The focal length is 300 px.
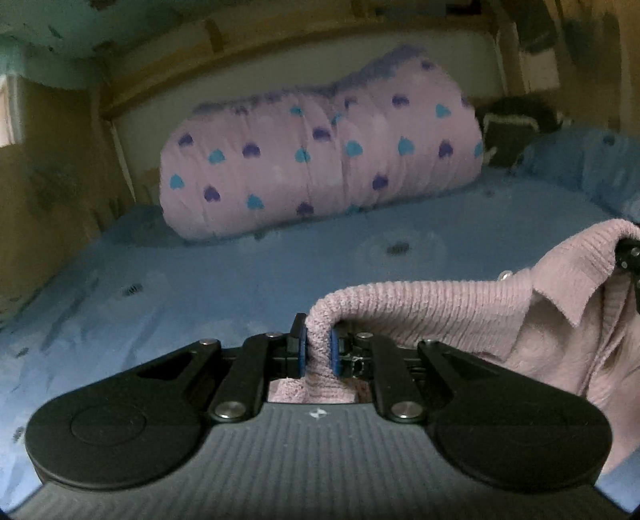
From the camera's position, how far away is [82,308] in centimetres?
55.6

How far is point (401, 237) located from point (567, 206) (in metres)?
0.406

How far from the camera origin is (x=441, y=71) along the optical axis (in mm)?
655

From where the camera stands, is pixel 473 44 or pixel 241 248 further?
pixel 473 44

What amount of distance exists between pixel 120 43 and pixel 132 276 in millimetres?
978

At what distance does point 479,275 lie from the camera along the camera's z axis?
1.277 ft

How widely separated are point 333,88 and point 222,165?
42.8 cm

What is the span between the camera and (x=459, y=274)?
0.412 m

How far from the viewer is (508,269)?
377 millimetres

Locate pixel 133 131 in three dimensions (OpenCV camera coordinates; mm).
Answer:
(-897, -583, 1152)

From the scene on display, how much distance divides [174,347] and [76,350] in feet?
0.811

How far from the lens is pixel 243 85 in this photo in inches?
42.92

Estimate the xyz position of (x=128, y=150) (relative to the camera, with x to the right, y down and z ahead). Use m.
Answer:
(-0.939, -0.500, 1.192)

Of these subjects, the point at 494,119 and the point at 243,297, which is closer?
the point at 243,297

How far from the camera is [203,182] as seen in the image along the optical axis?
2.203ft

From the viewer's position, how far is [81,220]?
92.3 cm

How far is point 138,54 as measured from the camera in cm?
96.3

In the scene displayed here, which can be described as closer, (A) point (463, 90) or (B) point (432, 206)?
(B) point (432, 206)

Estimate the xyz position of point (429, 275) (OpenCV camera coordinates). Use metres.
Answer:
(0.164, 0.035, 0.427)

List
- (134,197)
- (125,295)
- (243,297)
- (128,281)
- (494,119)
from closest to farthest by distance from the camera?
(243,297)
(125,295)
(128,281)
(494,119)
(134,197)

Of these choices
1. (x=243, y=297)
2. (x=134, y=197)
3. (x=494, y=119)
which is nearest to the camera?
(x=243, y=297)

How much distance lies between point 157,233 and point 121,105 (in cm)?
64.6

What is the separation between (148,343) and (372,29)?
4.155 feet
